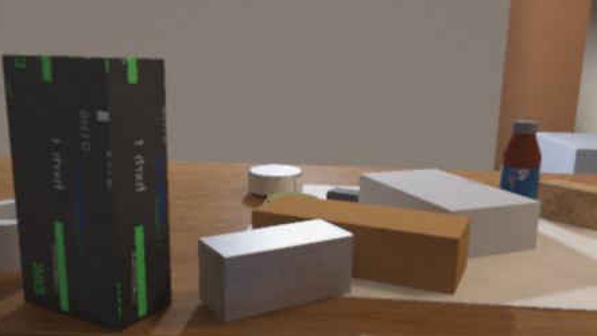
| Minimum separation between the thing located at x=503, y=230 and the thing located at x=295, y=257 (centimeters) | 13.9 |
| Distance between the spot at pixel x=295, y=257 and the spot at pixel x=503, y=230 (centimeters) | 27.0 |
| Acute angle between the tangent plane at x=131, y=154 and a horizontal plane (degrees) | 90 |
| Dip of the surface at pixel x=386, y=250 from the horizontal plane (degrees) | 90 |
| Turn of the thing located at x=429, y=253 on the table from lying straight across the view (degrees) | 24 |
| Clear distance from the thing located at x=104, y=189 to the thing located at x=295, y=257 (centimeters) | 2.3 |
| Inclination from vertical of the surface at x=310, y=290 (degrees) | 0 |
